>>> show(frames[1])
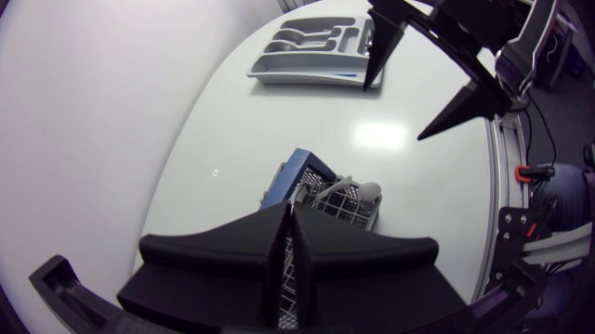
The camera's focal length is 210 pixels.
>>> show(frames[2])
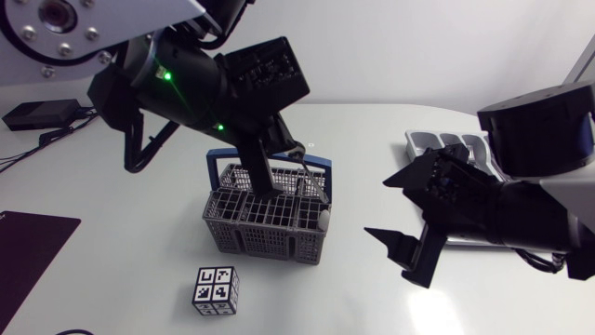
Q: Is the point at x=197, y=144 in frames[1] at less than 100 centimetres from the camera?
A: Yes
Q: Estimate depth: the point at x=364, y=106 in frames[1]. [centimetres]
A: About 42.8 centimetres
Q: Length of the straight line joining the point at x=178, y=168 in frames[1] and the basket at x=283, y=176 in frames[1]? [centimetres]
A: About 53.4 centimetres
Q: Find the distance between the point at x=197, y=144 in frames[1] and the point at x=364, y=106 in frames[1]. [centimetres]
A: About 48.5 centimetres
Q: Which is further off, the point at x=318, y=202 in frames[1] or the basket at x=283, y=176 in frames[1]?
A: The point at x=318, y=202 in frames[1]
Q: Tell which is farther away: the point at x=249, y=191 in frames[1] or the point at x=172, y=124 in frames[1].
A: The point at x=172, y=124 in frames[1]
